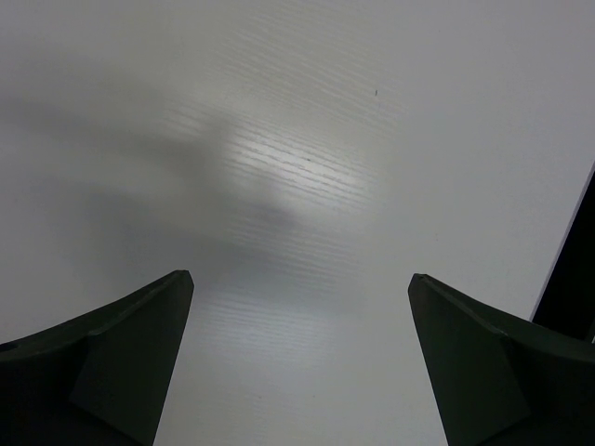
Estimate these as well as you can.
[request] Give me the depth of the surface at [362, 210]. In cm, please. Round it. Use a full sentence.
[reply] The range from the camera to the surface at [362, 210] is 26 cm.
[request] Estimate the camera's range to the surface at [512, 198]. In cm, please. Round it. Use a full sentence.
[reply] Seen from the camera, the surface at [512, 198] lies at a depth of 29 cm.
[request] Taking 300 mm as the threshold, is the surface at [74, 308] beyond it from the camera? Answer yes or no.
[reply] no
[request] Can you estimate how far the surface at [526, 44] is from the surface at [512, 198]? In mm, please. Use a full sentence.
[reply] As the crow flies, the surface at [512, 198] to the surface at [526, 44] is 112 mm.
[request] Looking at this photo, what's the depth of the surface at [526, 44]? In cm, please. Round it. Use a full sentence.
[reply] The surface at [526, 44] is at a depth of 26 cm.
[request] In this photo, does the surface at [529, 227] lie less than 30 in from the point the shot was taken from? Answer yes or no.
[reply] yes
